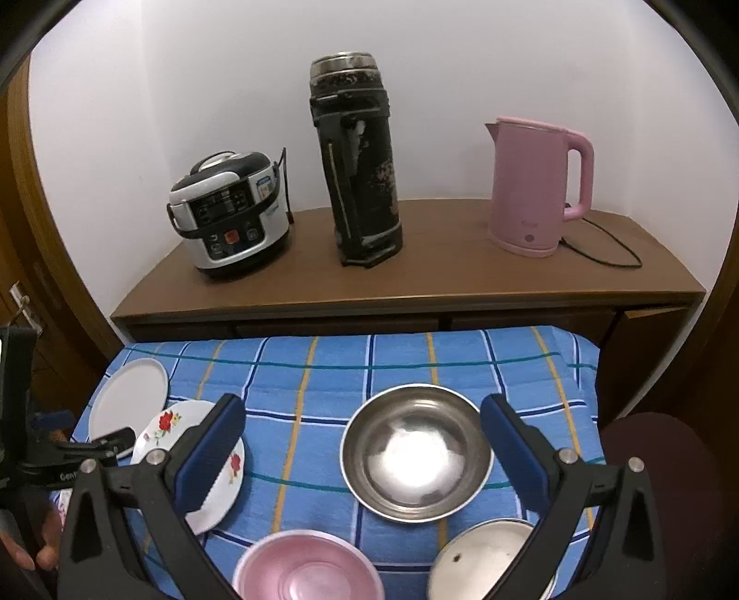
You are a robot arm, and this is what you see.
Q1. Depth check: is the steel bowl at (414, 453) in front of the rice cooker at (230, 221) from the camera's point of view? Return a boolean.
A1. true

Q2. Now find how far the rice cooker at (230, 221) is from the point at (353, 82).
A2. roughly 11.0 inches

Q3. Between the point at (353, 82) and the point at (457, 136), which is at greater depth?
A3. the point at (457, 136)

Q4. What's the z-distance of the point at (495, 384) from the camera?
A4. roughly 12.0 inches

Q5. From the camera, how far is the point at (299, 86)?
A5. roughly 19.1 inches

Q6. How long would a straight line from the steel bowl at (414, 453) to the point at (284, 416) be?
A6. roughly 6.3 inches

